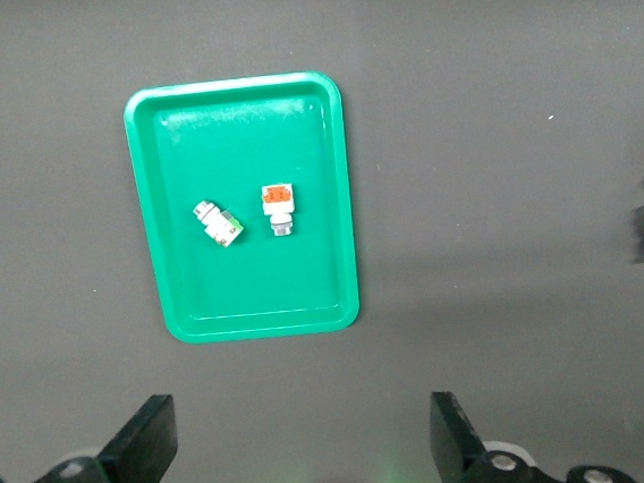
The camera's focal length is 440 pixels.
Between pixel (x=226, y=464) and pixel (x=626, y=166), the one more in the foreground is pixel (x=626, y=166).
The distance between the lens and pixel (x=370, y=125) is 56.1 centimeters.
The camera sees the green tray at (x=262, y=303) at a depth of 61.5 centimeters.
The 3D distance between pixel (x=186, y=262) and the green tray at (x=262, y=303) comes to 11.8 centimeters.
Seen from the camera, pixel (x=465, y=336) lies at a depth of 62.0 centimeters.
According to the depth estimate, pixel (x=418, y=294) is 60.8 centimeters from the camera.
